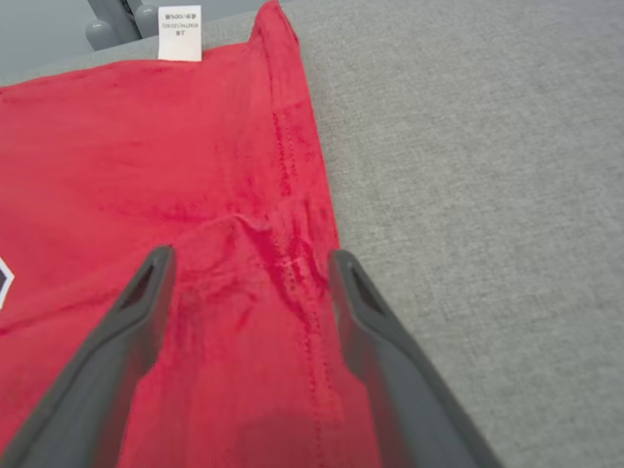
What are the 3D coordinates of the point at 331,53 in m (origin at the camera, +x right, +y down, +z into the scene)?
(0.010, -0.099, 0.217)

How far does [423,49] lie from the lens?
0.21m

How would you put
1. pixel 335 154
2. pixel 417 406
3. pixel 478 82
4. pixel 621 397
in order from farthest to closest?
pixel 478 82
pixel 335 154
pixel 621 397
pixel 417 406

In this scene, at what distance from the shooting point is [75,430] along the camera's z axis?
0.182ft

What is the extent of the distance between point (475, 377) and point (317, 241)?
66 mm

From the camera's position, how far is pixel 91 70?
22.0 centimetres

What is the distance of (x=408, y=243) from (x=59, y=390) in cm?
12.3

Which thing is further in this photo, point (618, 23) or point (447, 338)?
point (618, 23)

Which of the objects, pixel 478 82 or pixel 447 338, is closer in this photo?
pixel 447 338

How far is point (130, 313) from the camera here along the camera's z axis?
0.08 m

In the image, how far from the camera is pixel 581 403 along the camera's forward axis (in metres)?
0.13

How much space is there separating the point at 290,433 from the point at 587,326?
0.10m

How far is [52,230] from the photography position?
0.16 meters

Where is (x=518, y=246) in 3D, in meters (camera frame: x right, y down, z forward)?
(0.074, 0.005, 0.151)

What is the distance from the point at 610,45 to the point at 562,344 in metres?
0.16

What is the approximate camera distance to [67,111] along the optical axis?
0.21m

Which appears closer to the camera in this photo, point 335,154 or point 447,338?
point 447,338

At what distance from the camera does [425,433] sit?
6.5 cm

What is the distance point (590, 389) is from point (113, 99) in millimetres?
246

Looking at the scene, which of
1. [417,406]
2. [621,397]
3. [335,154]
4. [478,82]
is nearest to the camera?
[417,406]

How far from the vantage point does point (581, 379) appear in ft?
0.42

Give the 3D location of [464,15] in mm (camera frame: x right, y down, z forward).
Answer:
(83, -121, 227)

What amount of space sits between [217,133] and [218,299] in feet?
0.29
